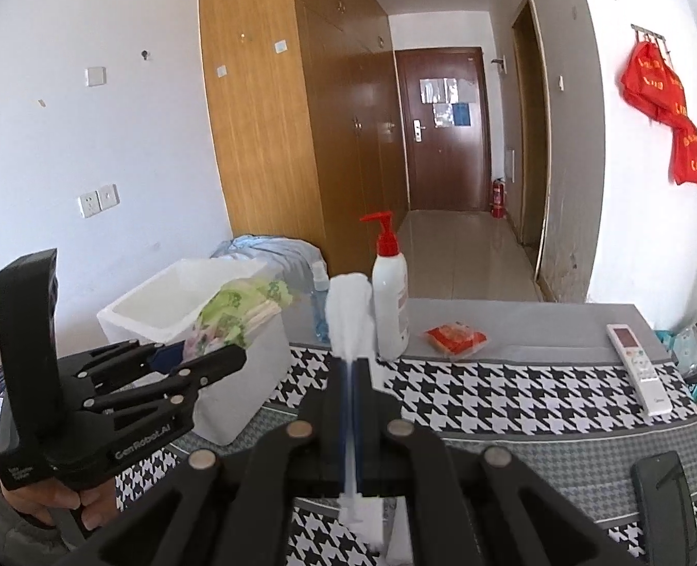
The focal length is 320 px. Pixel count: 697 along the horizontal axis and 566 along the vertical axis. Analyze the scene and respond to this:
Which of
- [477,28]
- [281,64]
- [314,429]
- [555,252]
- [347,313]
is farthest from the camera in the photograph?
[477,28]

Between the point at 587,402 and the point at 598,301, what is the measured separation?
46.52 inches

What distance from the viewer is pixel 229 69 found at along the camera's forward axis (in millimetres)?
1242

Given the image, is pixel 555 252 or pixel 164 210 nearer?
pixel 164 210

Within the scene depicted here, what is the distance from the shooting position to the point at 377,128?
2.355 m

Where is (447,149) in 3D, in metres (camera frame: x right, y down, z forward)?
(1.155, -1.565, 3.338)

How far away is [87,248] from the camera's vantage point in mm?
877

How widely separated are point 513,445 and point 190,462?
12.70 inches

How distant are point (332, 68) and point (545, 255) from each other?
1.753m

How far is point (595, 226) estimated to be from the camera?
1.012 metres

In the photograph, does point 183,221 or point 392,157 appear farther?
point 392,157

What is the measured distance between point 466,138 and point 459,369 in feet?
11.643

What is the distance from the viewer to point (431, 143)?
3363 mm

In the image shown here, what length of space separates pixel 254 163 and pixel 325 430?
1598mm

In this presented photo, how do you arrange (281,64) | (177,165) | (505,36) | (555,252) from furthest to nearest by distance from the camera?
(505,36), (555,252), (177,165), (281,64)

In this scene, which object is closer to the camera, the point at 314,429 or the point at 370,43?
the point at 314,429

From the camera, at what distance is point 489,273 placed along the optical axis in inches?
85.12

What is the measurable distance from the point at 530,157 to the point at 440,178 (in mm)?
1441

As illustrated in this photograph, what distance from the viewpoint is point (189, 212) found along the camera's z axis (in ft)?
4.539

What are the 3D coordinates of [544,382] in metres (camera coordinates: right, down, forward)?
(0.253, 0.127, 0.334)

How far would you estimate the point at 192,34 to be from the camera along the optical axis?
43.96 inches

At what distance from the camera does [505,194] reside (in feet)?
10.427

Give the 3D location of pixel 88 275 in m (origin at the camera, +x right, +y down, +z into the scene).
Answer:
(-0.977, -0.032, 0.886)
